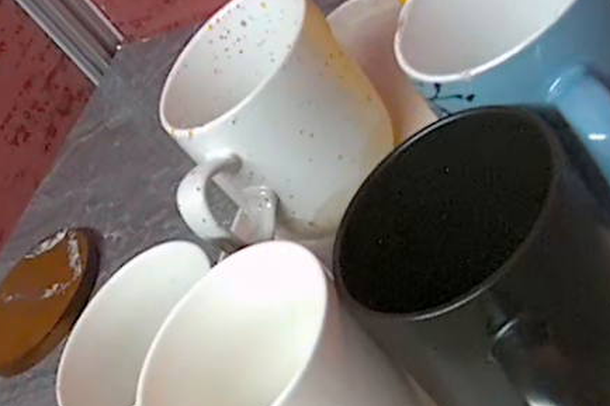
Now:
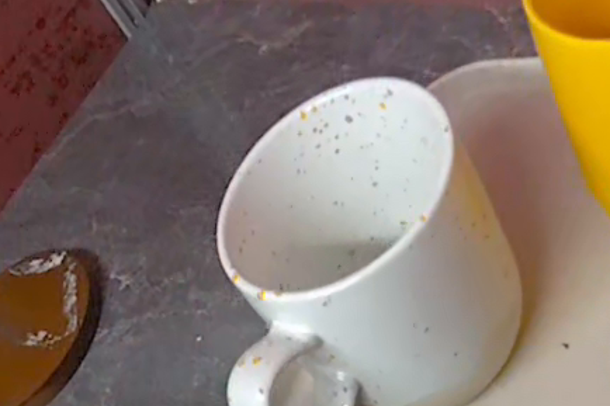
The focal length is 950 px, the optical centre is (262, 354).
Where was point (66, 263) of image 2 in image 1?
[69, 236]
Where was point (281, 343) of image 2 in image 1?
[211, 163]
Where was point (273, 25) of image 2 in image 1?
hidden
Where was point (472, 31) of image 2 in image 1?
out of view
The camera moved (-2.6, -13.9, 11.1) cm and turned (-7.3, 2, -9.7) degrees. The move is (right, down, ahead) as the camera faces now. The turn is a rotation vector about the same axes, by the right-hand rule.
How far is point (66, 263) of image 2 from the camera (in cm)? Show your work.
In image 1: (69, 236)
Lens distortion: small, but non-square pixels can throw off triangulation
Estimated depth ≈ 54.1 cm
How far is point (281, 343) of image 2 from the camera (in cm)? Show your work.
In image 1: (211, 163)
Lens distortion: small, but non-square pixels can throw off triangulation
Estimated depth ≈ 30.8 cm
